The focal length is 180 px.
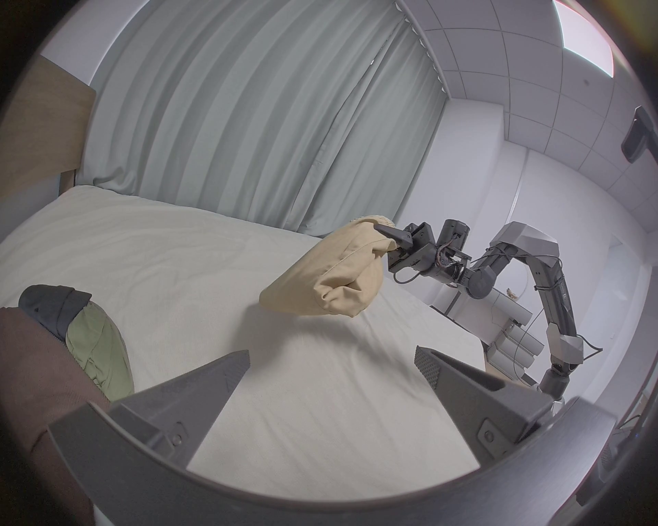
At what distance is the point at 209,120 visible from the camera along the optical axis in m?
0.654

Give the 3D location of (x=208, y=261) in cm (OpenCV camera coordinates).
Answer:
(-34.9, -0.6, 46.0)

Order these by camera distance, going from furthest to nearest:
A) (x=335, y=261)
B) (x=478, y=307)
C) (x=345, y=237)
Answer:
(x=478, y=307) → (x=345, y=237) → (x=335, y=261)

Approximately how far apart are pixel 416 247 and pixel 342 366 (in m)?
0.280

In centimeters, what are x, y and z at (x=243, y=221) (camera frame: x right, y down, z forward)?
(-53.4, -26.7, 104.3)

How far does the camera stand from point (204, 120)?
0.634 m

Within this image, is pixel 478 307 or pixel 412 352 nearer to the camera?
pixel 412 352

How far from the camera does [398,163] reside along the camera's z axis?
1.641m

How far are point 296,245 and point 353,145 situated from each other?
0.959m

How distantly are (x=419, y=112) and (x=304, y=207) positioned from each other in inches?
67.13

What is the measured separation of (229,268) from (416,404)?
1.938ft

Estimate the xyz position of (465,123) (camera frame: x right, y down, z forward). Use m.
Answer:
(1.729, -1.781, 1.514)

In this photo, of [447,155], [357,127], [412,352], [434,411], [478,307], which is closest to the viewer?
[434,411]

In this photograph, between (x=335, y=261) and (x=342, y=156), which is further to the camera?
(x=342, y=156)

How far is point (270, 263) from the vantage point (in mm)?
647

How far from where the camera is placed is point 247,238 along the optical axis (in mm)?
787

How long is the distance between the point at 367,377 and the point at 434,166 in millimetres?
2392

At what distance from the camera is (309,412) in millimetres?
221

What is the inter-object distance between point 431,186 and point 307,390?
2.337 m

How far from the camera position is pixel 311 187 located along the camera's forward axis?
48.89 inches

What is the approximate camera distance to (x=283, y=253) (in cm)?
80.7

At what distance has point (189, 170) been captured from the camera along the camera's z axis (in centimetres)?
73.7

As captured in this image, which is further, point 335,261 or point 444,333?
point 444,333
